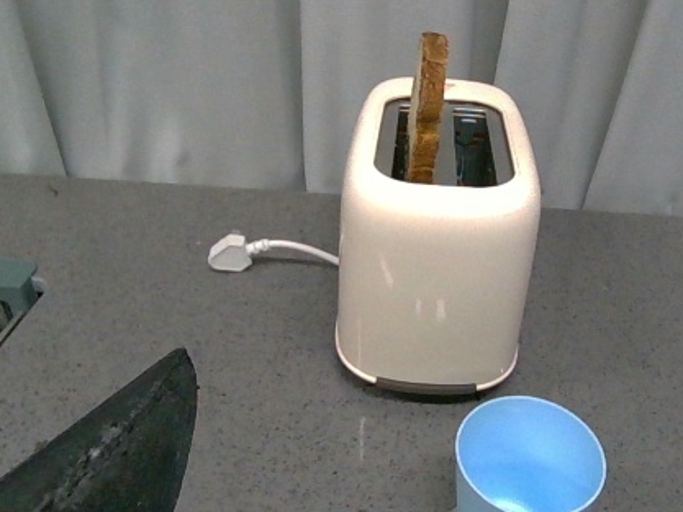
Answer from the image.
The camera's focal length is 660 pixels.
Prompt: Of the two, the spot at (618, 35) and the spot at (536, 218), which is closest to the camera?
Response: spot at (536, 218)

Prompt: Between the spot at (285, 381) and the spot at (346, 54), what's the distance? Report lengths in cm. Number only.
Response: 33.7

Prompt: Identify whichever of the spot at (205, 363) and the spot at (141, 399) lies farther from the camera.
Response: spot at (205, 363)

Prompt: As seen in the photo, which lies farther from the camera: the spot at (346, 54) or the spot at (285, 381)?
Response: spot at (346, 54)

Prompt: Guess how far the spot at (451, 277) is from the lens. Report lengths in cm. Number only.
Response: 40.9

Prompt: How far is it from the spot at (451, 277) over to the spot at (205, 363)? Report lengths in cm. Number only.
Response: 21.1

